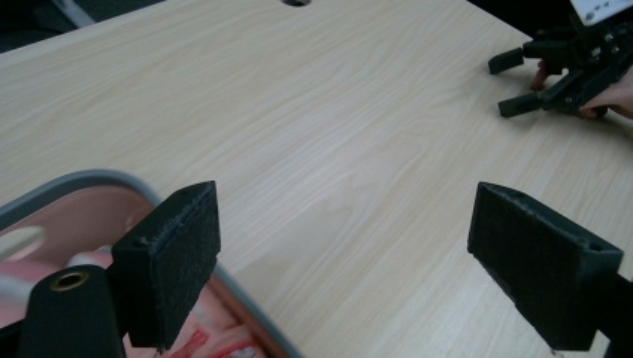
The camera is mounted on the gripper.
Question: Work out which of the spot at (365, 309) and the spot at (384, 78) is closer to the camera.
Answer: The spot at (365, 309)

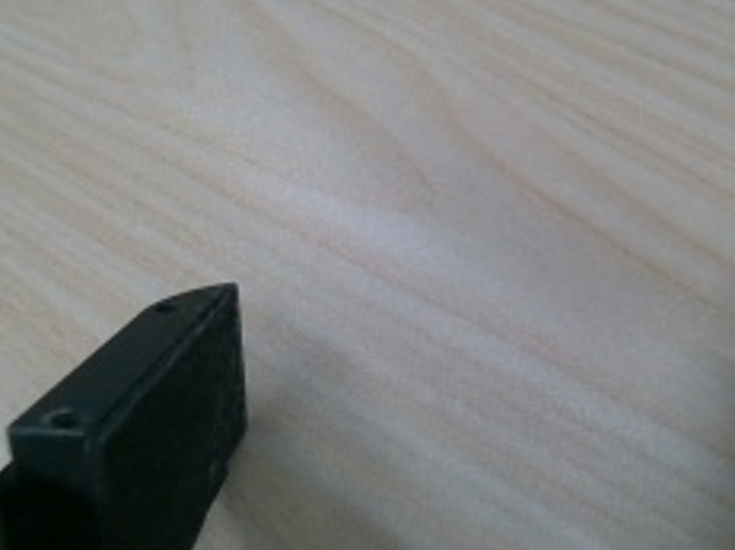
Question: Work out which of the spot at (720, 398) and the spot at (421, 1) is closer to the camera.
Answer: The spot at (720, 398)

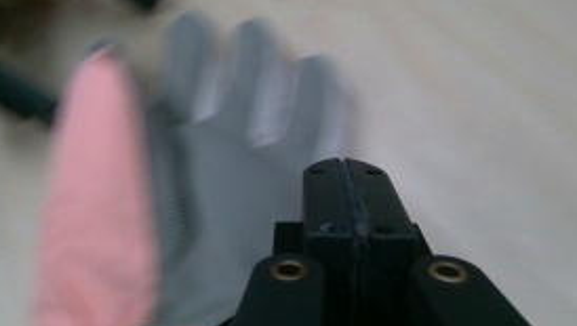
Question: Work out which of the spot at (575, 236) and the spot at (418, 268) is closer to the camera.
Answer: The spot at (418, 268)

